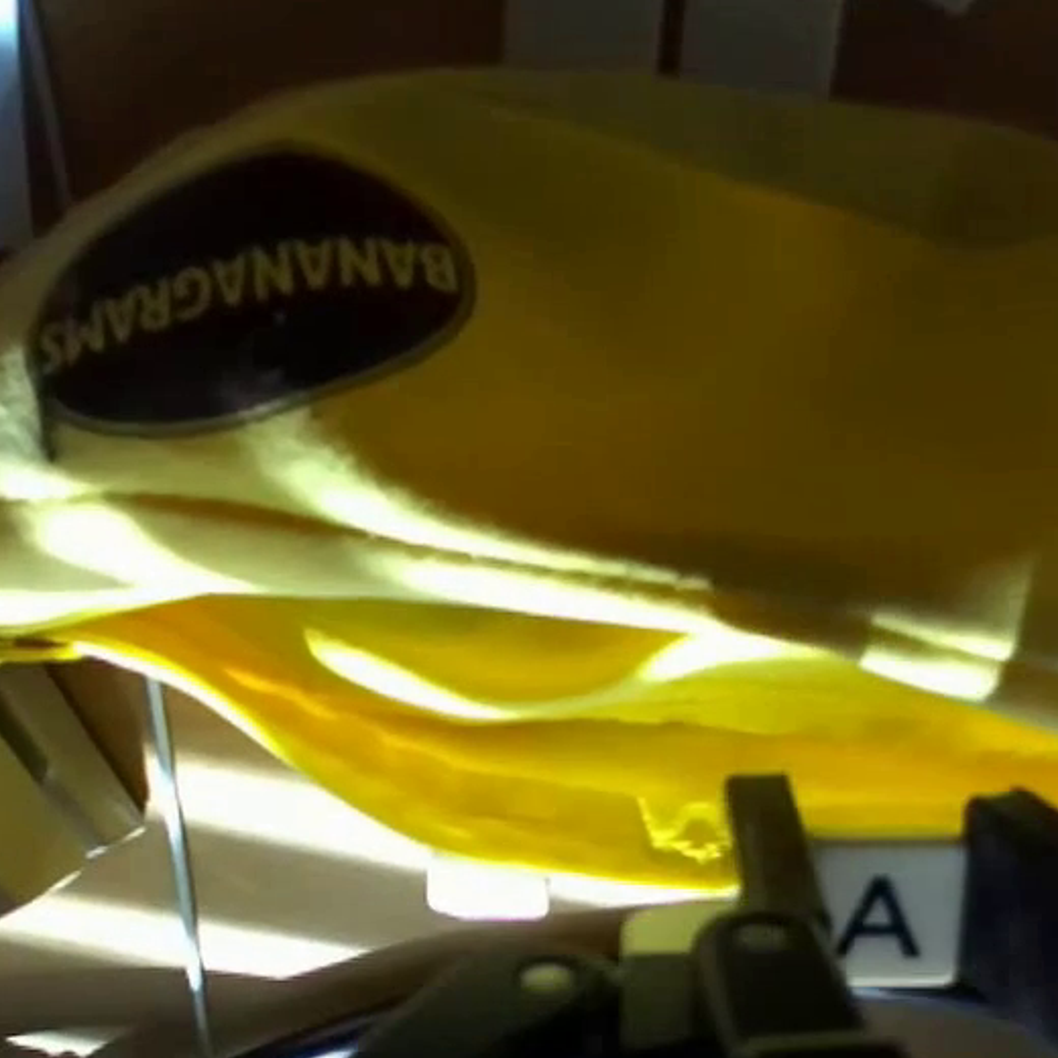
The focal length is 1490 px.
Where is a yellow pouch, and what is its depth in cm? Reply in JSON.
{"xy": [631, 436], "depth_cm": 16.0}
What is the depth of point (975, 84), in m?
0.183
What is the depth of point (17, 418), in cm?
16.0
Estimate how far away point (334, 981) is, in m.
0.249
